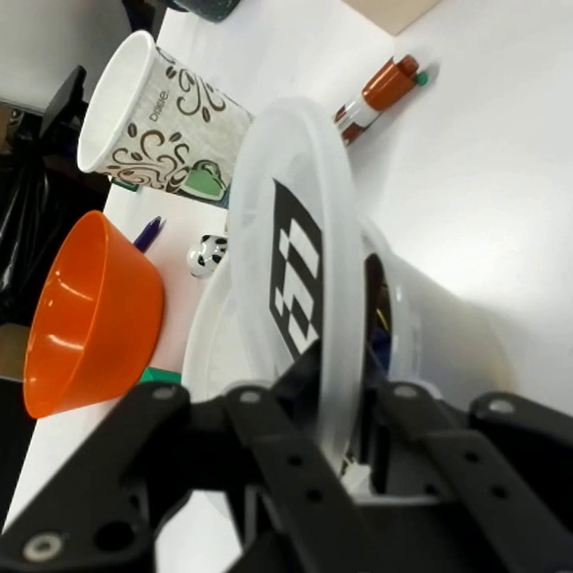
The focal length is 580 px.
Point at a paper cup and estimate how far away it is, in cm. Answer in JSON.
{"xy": [165, 126], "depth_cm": 32.8}
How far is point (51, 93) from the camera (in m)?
1.470
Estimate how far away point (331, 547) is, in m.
0.075
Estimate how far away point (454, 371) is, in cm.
22.4
